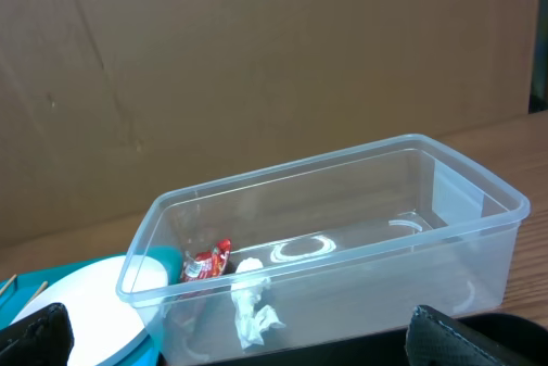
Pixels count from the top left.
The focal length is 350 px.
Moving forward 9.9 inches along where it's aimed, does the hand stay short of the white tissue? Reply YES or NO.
NO
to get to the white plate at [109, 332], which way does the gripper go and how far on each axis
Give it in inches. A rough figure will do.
5 inches to the left, 8 inches down, 8 inches forward
